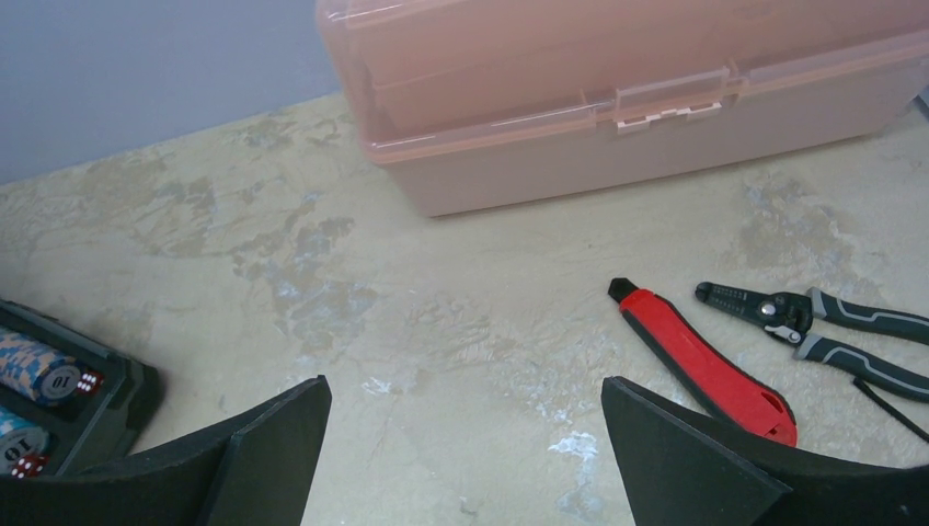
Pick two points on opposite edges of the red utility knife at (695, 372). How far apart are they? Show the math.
True size ≈ 3.3 cm
Endpoints: (685, 385), (715, 349)
Size in pixels = √((715 − 685)² + (385 − 349)²) = 47 px
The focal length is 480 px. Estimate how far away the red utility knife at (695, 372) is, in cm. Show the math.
Depth = focal length × true size / size in pixels = 480 × 3.3 / 47 = 33.7 cm
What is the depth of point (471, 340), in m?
0.384
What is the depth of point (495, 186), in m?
0.391
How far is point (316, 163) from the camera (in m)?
0.500
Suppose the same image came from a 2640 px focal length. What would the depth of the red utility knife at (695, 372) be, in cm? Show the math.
Depth = focal length × true size / size in pixels = 2640 × 3.3 / 47 = 185.4 cm
